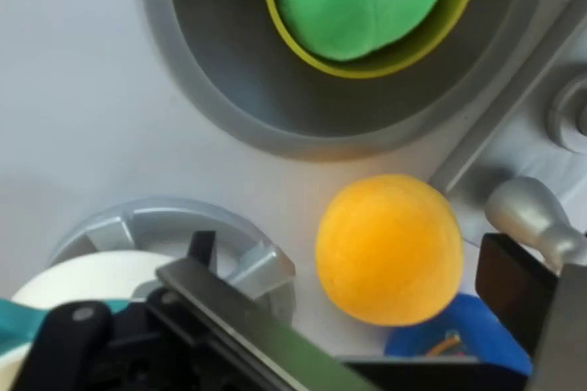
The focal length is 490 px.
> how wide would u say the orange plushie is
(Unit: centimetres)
About 5.8 cm across.
